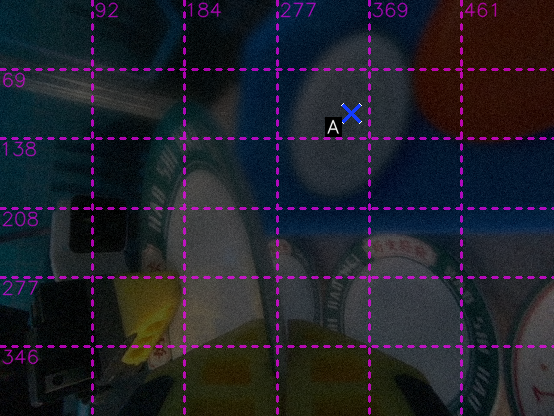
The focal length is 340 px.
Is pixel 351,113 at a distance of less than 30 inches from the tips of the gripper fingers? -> yes
